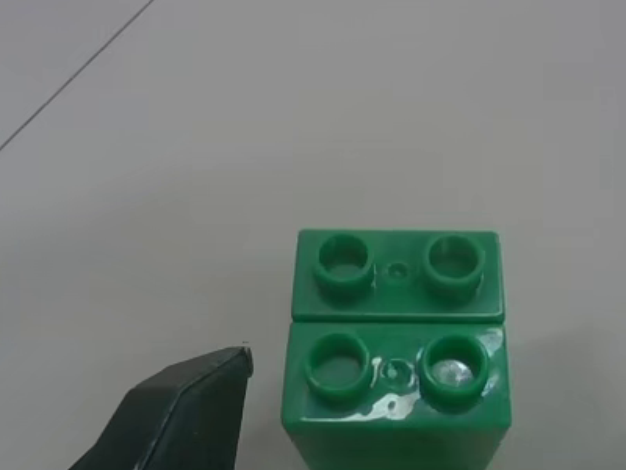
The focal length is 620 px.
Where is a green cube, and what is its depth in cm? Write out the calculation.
Position in the image: (399, 356)
Endpoints: (287, 355), (508, 358)
Size in the image = √((508 − 287)² + (358 − 355)²) = 221 px
Physical size ≈ 3.4 cm
Depth = focal length × physical size ÷ size in the image = 620 × 3.4 ÷ 221 = 9.5 cm
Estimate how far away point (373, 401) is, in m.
0.092
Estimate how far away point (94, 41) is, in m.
0.190
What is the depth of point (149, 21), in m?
0.194
